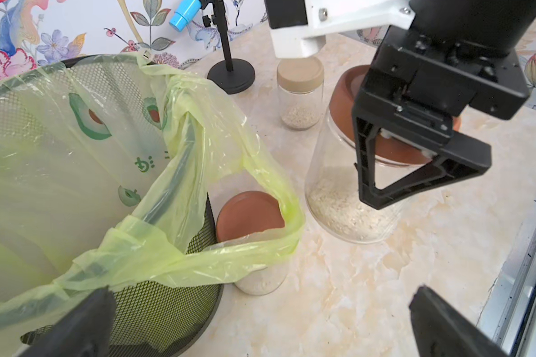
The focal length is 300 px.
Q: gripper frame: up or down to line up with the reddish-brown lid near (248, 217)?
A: down
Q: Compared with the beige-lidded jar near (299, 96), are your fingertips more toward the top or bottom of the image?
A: bottom
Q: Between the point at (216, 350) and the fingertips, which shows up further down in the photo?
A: the point at (216, 350)
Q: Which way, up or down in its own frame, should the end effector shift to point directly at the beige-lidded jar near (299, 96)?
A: down
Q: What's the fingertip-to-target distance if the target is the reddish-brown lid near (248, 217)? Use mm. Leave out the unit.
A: 258
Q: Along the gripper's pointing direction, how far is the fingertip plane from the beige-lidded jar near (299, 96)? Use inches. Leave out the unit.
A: 16.9
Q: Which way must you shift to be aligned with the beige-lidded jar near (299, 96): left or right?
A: right
